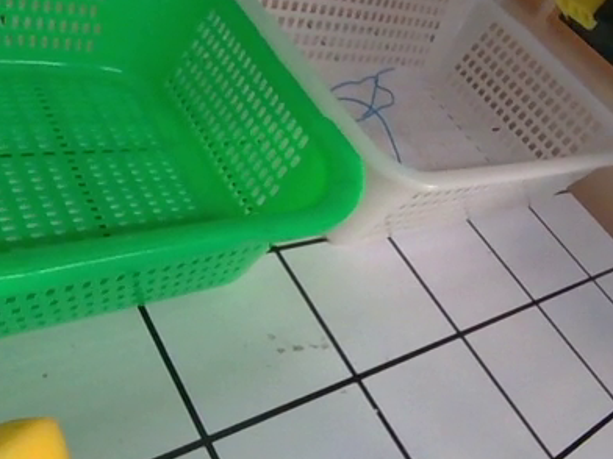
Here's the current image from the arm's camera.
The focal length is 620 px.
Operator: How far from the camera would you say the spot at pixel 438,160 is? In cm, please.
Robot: 56.2 cm
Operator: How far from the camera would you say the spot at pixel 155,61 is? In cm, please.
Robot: 44.1 cm
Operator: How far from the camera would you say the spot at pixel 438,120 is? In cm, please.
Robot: 61.4 cm
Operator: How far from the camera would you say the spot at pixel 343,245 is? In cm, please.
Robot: 43.5 cm
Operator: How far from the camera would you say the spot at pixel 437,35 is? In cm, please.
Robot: 64.4 cm
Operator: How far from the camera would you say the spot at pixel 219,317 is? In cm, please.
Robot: 35.2 cm
